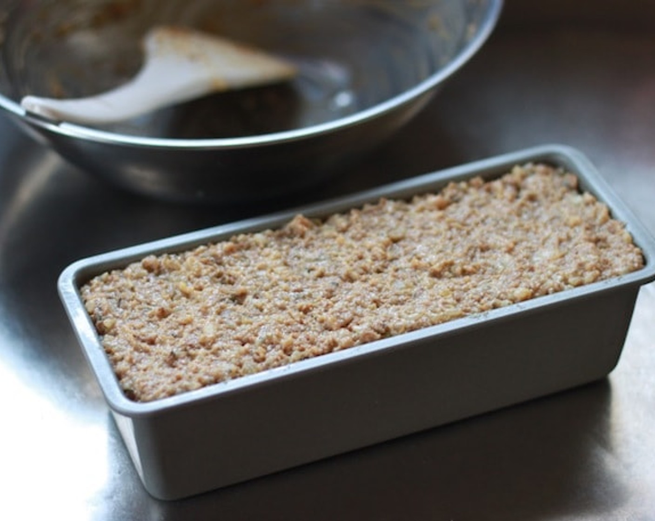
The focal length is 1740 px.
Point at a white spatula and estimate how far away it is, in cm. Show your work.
Pixel: (170, 78)
Edge pixels: (29, 111), (290, 64)
Apparent size = sqrt((290 - 29)^2 + (111 - 64)^2) = 265 px
Real size: about 18.0 cm
Depth = focal length * real size / apparent size = 1740 * 18.0 / 265 = 118.2 cm
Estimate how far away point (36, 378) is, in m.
1.046
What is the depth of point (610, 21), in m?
1.324
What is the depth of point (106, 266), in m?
0.994
